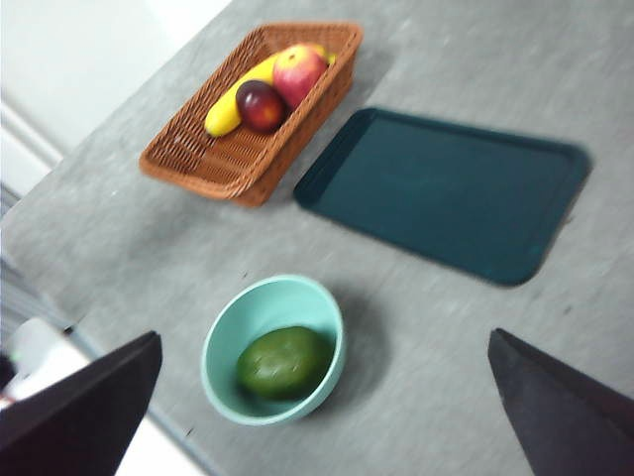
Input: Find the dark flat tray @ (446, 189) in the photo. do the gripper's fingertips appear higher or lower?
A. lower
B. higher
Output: A. lower
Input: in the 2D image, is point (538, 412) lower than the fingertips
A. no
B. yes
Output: B. yes
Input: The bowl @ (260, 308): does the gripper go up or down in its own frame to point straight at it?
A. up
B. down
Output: B. down
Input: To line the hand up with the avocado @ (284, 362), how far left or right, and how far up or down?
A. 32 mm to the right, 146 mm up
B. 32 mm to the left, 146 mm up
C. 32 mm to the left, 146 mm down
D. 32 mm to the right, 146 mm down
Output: C. 32 mm to the left, 146 mm down
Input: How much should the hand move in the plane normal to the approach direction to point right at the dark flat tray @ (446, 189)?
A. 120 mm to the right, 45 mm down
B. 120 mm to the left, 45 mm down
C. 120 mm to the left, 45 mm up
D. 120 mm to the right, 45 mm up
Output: A. 120 mm to the right, 45 mm down
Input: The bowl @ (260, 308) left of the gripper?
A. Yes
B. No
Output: A. Yes
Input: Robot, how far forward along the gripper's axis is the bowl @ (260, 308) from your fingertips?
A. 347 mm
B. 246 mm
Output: B. 246 mm
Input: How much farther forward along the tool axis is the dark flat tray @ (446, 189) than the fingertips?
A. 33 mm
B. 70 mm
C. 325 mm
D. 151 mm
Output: C. 325 mm
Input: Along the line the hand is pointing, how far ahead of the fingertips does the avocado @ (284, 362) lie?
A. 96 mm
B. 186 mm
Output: B. 186 mm
